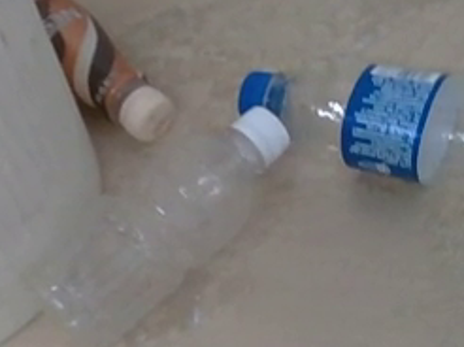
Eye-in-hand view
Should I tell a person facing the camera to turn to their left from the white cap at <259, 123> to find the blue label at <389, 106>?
yes
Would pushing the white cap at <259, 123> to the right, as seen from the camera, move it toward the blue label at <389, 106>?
yes
